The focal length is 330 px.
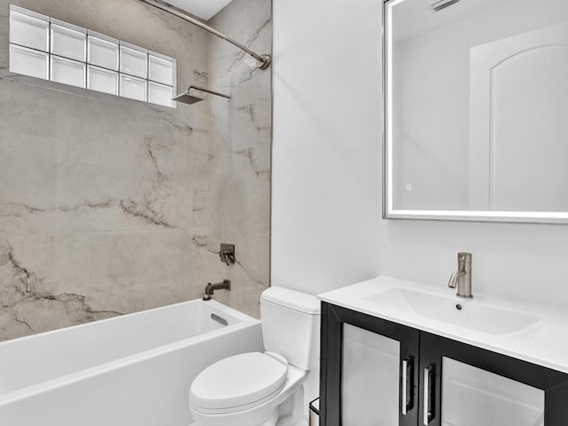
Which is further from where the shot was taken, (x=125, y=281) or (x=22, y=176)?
(x=125, y=281)

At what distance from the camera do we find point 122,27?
7.02 feet

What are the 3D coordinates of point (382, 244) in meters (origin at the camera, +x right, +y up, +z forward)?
(0.44, -0.14, 1.50)

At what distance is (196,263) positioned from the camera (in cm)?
253

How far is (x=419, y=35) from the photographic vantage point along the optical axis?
136 centimetres

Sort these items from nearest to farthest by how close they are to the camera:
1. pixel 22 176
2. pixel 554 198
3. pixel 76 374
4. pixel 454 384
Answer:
pixel 454 384, pixel 554 198, pixel 76 374, pixel 22 176

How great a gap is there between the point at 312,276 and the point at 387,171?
71cm

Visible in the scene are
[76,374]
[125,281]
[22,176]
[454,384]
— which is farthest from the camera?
[125,281]

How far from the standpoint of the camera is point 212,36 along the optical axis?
8.27 feet

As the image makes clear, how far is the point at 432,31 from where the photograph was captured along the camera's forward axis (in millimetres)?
1326

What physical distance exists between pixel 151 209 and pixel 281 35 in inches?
55.0

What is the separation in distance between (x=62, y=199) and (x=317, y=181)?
1.48 meters

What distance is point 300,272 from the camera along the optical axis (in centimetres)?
188

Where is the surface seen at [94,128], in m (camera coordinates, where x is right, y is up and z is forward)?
(-1.17, 0.52, 2.04)

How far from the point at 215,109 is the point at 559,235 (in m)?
2.16

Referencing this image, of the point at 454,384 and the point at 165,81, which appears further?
the point at 165,81

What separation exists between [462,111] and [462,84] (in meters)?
0.10

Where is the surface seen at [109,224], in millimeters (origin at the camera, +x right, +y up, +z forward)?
(-1113, -76, 2108)

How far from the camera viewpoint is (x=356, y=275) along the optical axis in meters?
1.60

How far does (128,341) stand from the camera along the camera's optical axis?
2126 millimetres

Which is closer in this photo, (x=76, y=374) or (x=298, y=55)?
(x=76, y=374)

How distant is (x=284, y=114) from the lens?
6.44 feet

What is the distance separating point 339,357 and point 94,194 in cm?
175
